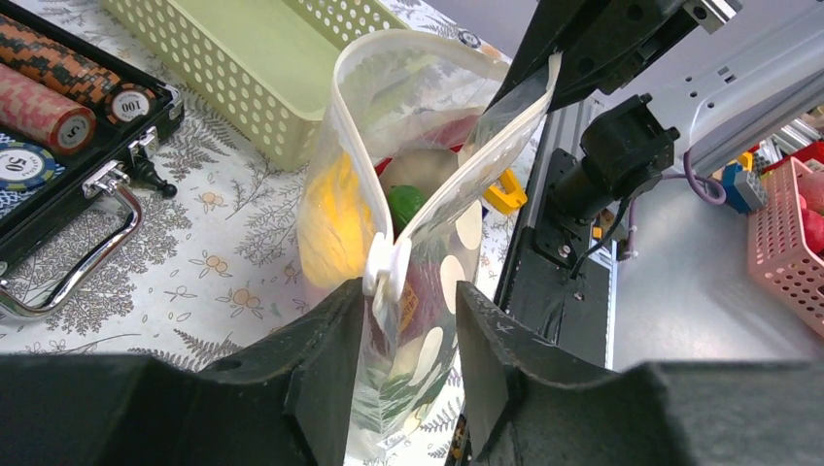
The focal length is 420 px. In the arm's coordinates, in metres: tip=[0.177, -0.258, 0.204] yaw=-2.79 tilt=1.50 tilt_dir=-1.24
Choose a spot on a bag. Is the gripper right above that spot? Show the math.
Bag: pixel (416, 84)
Going straight down, the gripper lands at: (307, 411)
Gap right in the image ~ 0.004 m
Gap up in the image ~ 0.129 m
Image right, in the arm's axes = (cos(yaw), sin(yaw)) = (cos(-2.79), sin(-2.79)) = (-0.939, -0.344)
Image up, in the arm's axes = (-sin(yaw), cos(yaw)) = (0.344, -0.939)
Move = gap right * image right + gap up * image up = 0.004 * (-0.939, -0.344) + 0.129 * (0.344, -0.939) = (0.041, -0.123) m
New position = tip + move = (0.177, -0.258) + (0.041, -0.123) = (0.218, -0.381) m
Distance to move = sqrt(0.041**2 + (-0.123)**2) = 0.130 m
Lined up (within 0.02 m)? 0.130 >= 0.02, so no
